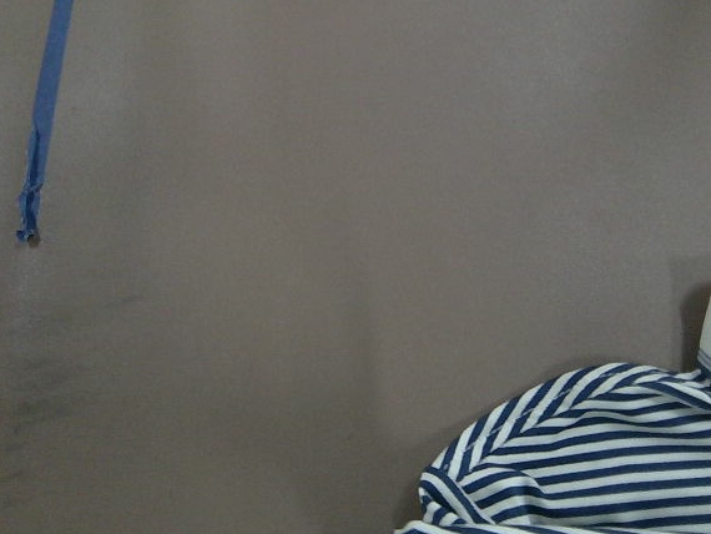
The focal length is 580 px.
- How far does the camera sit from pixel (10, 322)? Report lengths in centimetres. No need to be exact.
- 24 centimetres
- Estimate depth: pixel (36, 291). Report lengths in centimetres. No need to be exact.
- 24 centimetres
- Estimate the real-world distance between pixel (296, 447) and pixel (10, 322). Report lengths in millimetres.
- 128 millimetres
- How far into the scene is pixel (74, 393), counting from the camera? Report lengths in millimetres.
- 230 millimetres
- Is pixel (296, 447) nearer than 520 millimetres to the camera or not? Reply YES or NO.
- YES
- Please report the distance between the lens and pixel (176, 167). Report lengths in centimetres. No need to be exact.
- 26 centimetres
